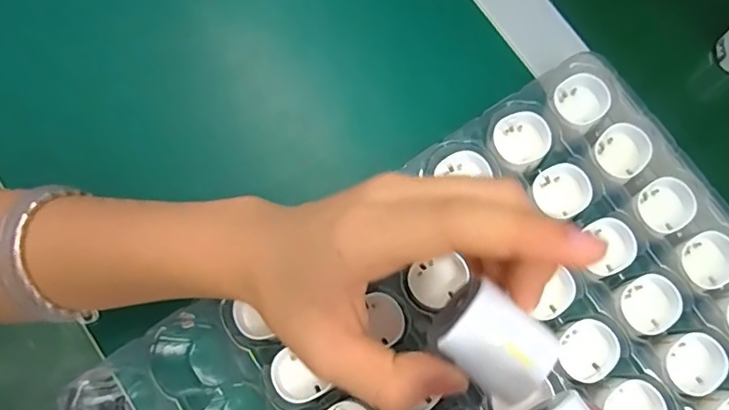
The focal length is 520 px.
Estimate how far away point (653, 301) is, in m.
0.26
